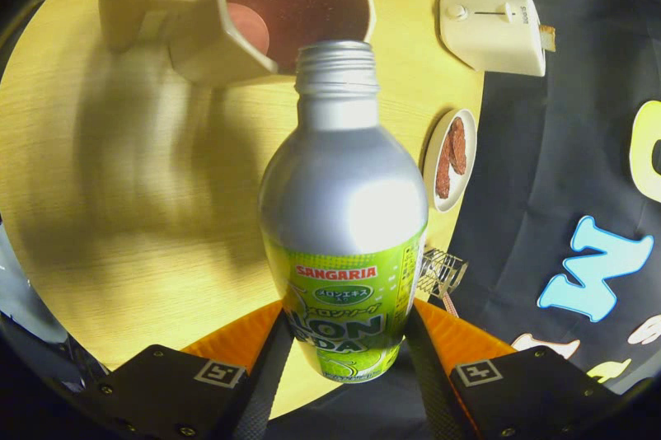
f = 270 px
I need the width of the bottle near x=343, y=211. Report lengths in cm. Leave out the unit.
6
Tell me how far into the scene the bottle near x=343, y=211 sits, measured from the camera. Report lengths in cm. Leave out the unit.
8
